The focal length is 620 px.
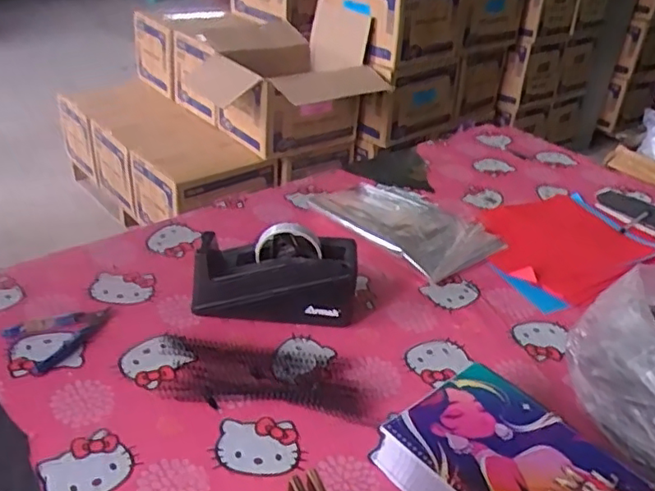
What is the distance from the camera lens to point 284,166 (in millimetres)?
2481

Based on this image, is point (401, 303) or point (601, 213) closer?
point (401, 303)

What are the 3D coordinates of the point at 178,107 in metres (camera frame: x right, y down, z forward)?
(-0.681, -0.630, 2.851)

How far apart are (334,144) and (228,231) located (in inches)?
64.74

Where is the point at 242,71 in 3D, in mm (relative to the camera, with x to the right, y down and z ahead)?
(-303, -616, 2209)

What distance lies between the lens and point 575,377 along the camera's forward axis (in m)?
0.707

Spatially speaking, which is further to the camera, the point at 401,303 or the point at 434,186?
the point at 434,186

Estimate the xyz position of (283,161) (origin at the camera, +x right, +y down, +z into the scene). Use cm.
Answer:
(-17.5, -33.2, 245.3)

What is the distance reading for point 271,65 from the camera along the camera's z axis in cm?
271.9

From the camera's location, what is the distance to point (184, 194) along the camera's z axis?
7.402 feet

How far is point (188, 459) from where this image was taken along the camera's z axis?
2.029 feet

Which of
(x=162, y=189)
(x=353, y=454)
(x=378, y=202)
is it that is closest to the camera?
(x=353, y=454)

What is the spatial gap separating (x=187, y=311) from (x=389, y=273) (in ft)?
0.956

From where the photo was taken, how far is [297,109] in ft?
7.692

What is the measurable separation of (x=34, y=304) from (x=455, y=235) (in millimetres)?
617

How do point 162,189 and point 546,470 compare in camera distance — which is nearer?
point 546,470

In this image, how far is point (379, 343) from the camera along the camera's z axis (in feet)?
2.615

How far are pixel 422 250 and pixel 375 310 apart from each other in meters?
0.155

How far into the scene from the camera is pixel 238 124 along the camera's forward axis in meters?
2.480

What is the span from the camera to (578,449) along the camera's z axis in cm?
58.2

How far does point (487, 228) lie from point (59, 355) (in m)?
0.686

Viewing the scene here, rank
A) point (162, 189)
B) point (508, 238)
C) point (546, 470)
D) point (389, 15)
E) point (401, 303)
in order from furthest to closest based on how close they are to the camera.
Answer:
point (389, 15), point (162, 189), point (508, 238), point (401, 303), point (546, 470)

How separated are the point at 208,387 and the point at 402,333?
0.264m
